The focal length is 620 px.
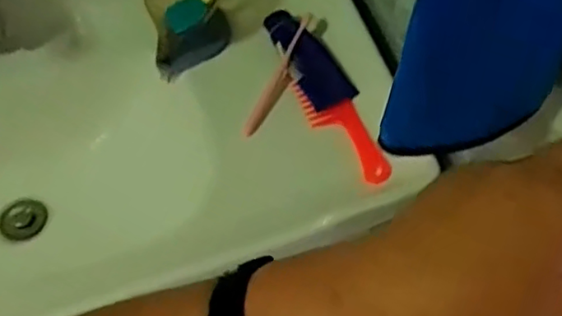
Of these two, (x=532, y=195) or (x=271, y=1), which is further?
(x=271, y=1)

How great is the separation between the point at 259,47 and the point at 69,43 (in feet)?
0.80

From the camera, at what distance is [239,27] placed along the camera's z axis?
0.86m

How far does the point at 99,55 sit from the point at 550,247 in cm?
74.3

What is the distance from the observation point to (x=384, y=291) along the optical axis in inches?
10.50

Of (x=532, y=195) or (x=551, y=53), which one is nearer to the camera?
(x=532, y=195)

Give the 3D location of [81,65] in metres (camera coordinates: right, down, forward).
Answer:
(-0.261, -0.121, 0.885)

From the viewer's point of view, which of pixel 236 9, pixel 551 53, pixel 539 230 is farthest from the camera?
pixel 236 9

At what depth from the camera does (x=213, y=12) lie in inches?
32.52

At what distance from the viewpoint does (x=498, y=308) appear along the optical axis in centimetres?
26.3

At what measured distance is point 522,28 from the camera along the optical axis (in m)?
0.40

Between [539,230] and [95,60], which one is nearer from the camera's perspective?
[539,230]

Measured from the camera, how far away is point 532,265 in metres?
0.26

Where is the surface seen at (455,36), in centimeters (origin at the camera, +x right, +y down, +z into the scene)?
(11.7, -8.1, 41.1)

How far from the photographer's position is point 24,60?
86.5 centimetres

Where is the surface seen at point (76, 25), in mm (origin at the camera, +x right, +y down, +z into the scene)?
(-261, -170, 868)

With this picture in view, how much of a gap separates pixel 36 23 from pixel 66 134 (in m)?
0.15

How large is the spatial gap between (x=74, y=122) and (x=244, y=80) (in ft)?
0.80

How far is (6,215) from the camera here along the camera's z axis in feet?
2.94

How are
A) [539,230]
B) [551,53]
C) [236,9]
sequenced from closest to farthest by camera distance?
[539,230]
[551,53]
[236,9]

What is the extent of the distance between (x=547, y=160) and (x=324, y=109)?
514mm

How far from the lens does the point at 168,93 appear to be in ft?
2.88

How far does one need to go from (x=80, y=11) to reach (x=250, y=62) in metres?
0.22
